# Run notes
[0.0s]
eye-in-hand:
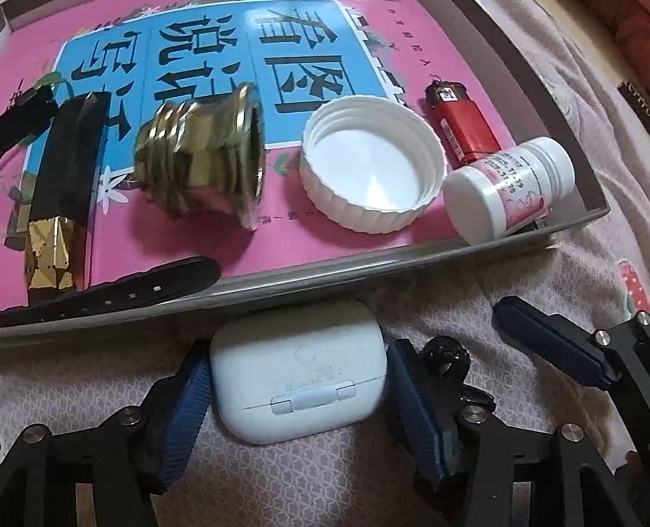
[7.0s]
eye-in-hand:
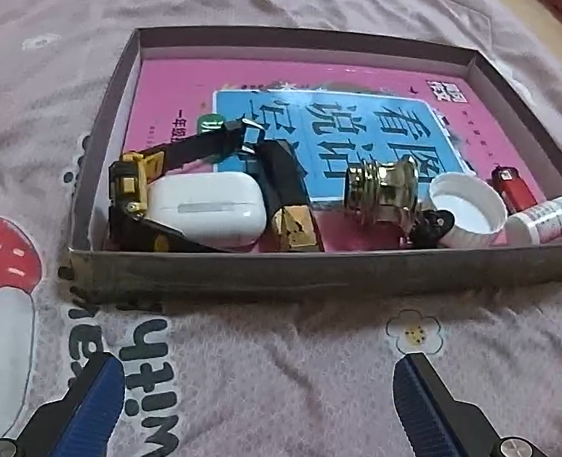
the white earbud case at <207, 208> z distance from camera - 20 cm
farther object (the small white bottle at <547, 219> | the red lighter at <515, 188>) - the red lighter
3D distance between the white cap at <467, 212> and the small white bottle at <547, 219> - 5 cm
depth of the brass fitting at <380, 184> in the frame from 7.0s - 21 cm
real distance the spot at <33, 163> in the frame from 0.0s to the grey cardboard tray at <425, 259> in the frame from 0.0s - 15 cm
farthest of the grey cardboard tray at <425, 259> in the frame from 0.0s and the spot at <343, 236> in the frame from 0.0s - the spot at <343, 236> in the frame from 0.0s
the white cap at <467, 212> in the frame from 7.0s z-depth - 24 cm
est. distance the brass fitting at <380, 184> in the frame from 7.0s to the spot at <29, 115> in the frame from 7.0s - 23 cm
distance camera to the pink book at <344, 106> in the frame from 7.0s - 31 cm
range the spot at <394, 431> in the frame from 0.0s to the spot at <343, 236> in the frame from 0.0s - 7 cm
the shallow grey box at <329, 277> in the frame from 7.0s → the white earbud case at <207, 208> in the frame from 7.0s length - 6 cm
